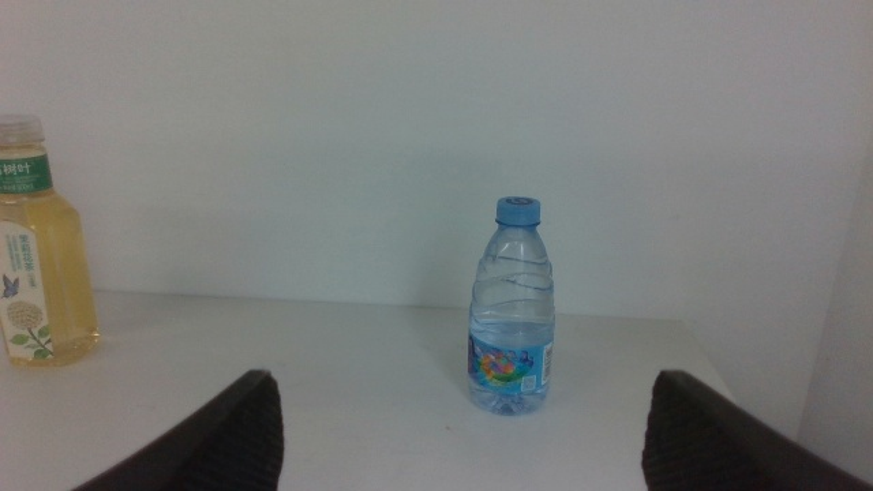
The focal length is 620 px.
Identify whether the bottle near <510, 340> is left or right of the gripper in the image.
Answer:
Right
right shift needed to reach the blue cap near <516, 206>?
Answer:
Yes
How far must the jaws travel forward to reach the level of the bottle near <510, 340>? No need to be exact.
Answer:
Approx. 0.31 m
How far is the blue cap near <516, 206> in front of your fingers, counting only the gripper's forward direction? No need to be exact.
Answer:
Approx. 0.32 m
